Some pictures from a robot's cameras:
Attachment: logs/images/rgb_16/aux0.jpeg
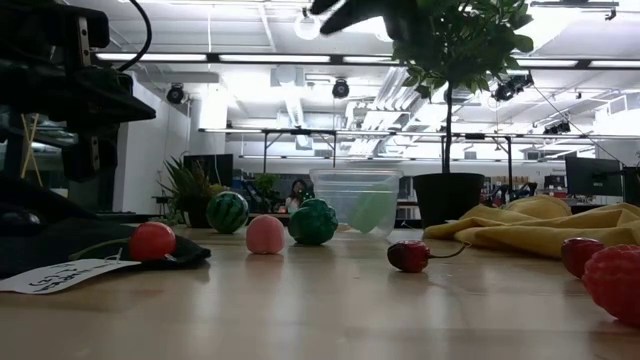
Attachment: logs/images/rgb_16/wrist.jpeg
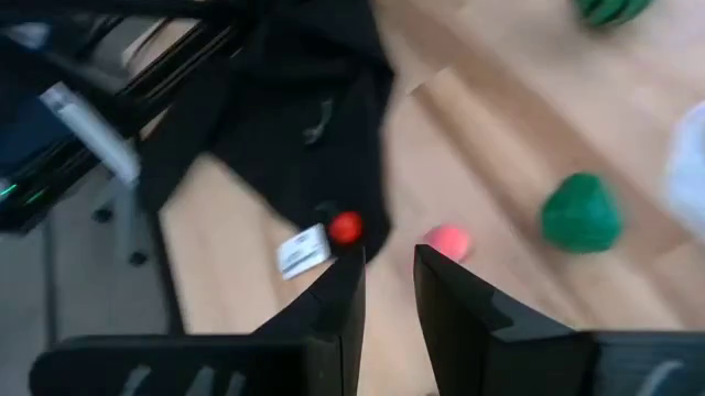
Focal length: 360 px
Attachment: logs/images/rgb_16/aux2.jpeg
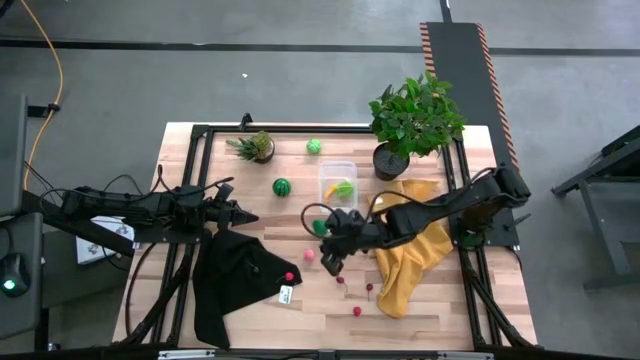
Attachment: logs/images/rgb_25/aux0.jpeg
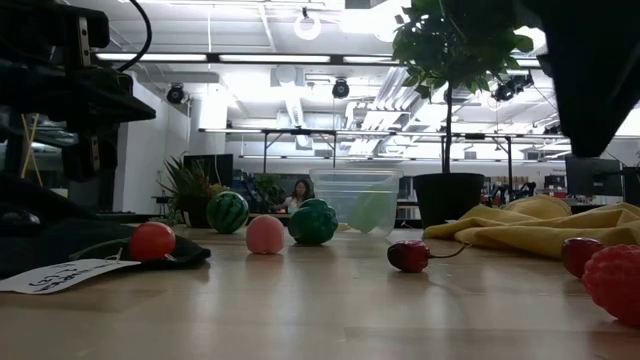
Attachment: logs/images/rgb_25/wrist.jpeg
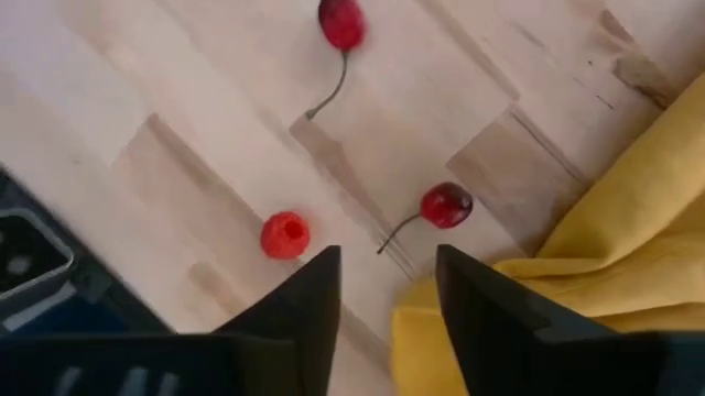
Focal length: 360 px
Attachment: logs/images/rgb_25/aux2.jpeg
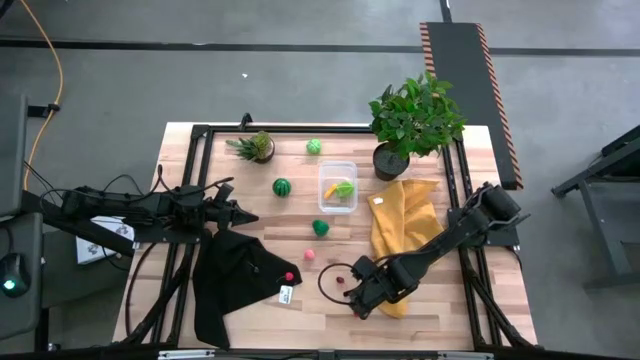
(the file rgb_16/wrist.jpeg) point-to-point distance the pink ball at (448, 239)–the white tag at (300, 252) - 5.6 inches
